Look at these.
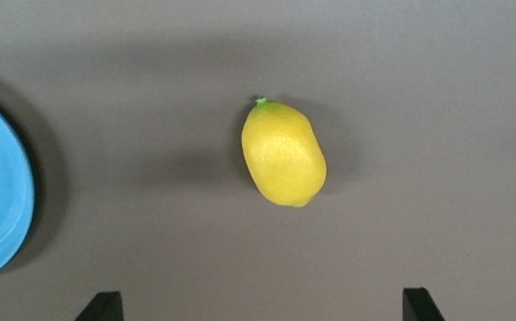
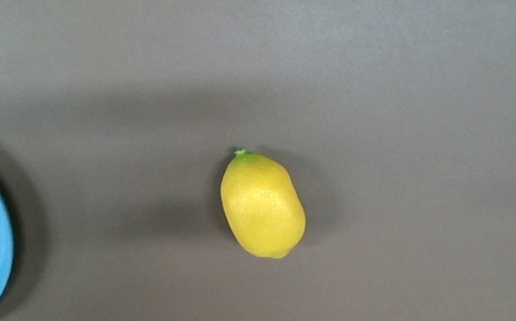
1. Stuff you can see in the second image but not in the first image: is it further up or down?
Up.
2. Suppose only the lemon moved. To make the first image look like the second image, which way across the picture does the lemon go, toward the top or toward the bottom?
Toward the bottom.
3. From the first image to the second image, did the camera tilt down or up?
Up.
